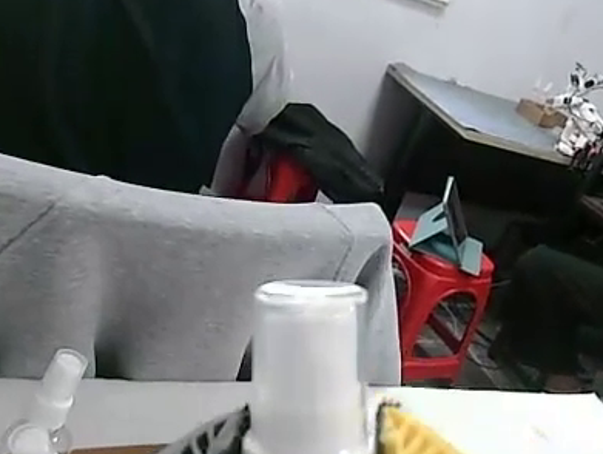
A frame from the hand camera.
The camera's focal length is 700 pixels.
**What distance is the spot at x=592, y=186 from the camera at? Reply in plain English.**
The range from the camera to the spot at x=592, y=186 is 202 centimeters.

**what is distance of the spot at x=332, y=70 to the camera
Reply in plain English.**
The camera depth at the spot at x=332, y=70 is 249 centimeters.

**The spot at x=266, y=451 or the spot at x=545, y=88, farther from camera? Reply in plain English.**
Seen from the camera, of the spot at x=266, y=451 and the spot at x=545, y=88 the further one is the spot at x=545, y=88.

